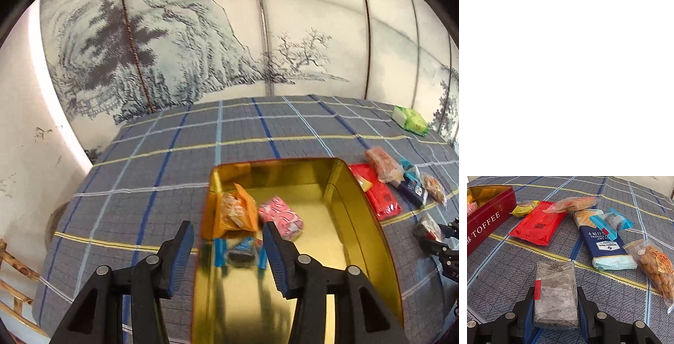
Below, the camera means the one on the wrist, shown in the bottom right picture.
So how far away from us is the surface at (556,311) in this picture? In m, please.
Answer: 0.093m.
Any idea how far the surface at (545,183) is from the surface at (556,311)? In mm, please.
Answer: 365mm.
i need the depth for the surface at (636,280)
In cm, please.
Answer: 14.8cm.
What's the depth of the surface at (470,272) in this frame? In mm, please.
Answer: 134mm.
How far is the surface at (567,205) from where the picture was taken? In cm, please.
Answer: 17.9cm.
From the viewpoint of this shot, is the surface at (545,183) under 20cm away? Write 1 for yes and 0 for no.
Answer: 0
